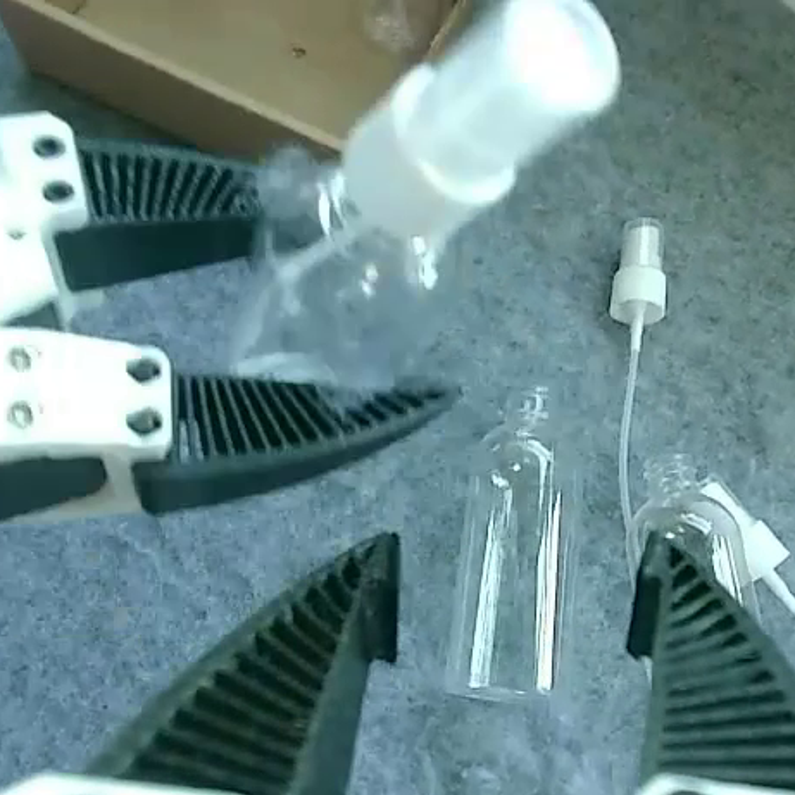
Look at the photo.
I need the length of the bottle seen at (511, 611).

4.7 in

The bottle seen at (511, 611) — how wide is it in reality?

1.7 in

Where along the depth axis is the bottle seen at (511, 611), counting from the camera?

11.2 in

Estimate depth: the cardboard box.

11.3 in

